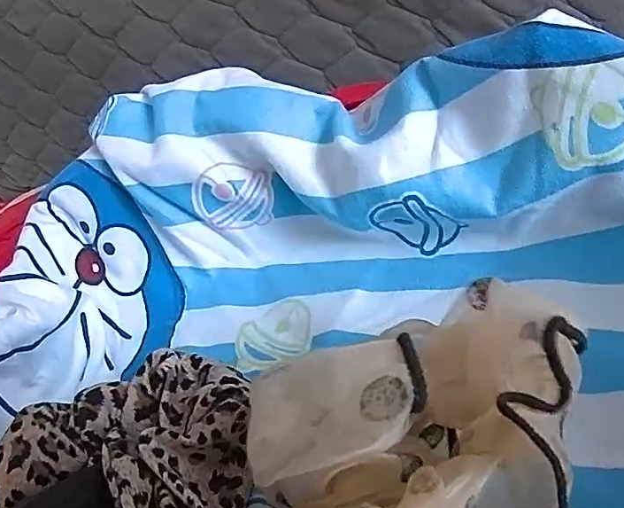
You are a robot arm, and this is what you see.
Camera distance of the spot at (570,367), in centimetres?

9.3 centimetres

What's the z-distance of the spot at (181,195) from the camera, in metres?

0.238 metres

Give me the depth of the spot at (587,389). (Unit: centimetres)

13.2 centimetres

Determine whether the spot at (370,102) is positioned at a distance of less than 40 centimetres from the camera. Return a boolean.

True

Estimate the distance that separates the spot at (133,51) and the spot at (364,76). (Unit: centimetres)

23.2 centimetres

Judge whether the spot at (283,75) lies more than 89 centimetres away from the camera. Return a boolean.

False

